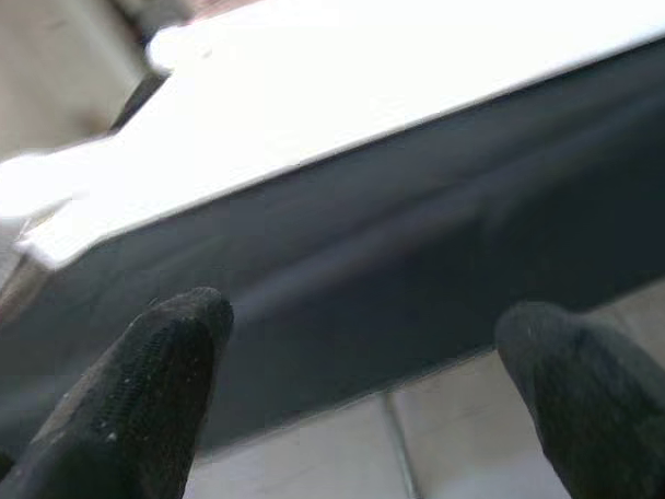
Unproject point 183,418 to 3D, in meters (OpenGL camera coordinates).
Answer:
(-0.025, -0.028, -0.074)

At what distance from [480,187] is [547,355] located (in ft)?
0.522

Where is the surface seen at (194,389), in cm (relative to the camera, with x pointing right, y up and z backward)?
(-2.4, -2.5, -7.8)

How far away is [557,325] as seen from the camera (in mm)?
82

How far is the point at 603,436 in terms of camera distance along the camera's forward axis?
0.066 metres

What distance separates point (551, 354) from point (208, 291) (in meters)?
0.071

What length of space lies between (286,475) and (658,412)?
83.3 centimetres

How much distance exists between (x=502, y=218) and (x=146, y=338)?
0.634ft

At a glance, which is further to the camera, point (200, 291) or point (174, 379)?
point (200, 291)

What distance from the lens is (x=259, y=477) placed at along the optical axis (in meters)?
0.801

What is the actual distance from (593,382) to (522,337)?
0.022 metres

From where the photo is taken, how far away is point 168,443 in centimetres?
6.9

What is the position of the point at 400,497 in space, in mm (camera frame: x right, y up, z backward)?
(107, -391, -691)

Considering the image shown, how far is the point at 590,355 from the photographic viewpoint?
0.232 feet

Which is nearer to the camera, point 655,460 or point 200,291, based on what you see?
point 655,460

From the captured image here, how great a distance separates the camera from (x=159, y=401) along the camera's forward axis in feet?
0.218

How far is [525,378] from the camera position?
88 mm

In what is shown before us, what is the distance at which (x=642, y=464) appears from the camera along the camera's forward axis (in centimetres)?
6.0

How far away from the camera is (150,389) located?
6.5 cm
